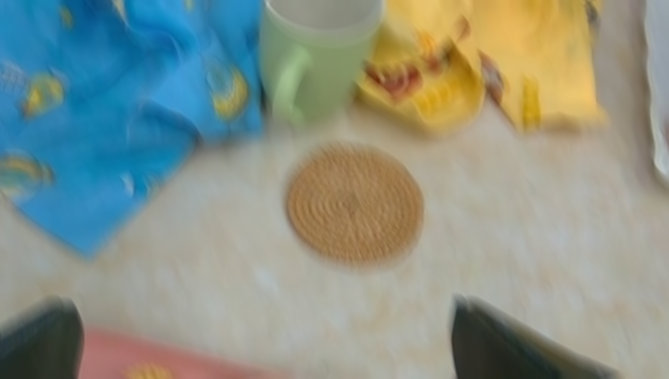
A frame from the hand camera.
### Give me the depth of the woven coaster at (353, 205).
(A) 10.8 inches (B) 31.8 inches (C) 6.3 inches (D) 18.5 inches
D

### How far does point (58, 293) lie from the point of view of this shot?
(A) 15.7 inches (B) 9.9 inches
A

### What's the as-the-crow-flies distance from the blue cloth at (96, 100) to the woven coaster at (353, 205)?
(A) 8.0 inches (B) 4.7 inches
A

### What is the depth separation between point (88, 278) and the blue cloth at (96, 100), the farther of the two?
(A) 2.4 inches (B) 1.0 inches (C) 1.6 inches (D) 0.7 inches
A

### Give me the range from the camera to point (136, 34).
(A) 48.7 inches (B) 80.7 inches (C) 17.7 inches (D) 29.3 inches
C

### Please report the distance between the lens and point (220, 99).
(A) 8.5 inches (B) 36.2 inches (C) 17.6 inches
C

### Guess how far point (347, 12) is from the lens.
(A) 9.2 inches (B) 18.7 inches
B

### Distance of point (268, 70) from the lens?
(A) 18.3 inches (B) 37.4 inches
A

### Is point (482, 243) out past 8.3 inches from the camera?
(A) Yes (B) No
A

